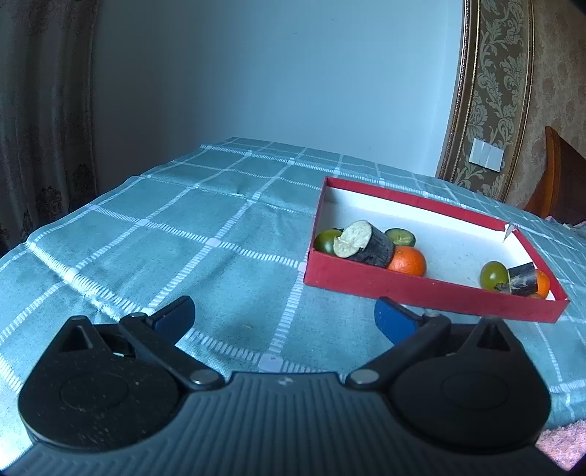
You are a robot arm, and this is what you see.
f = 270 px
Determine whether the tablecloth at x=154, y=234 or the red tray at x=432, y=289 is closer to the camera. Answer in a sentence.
Weighing the tablecloth at x=154, y=234 against the red tray at x=432, y=289 for camera distance, the nearer is the red tray.

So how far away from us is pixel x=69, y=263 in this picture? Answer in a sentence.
From the lens, pixel x=69, y=263 is about 18.9 centimeters away.

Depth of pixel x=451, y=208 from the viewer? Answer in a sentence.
In camera coordinates, pixel x=451, y=208 has a depth of 34.2 centimeters.

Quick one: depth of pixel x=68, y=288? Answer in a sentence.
In this image, the depth of pixel x=68, y=288 is roughly 16.6 centimeters.

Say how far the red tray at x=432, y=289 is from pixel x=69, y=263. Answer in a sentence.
The distance separating the red tray at x=432, y=289 and pixel x=69, y=263 is roughly 31.3 centimeters.

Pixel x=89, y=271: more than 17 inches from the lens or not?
nope

